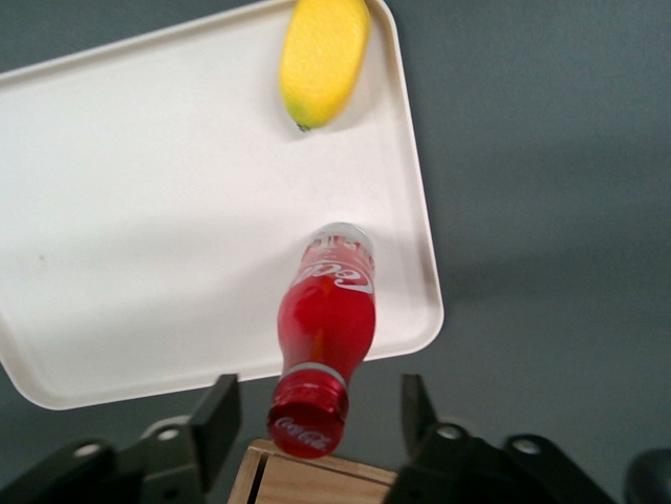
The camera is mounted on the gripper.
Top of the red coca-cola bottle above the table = 17.9 cm
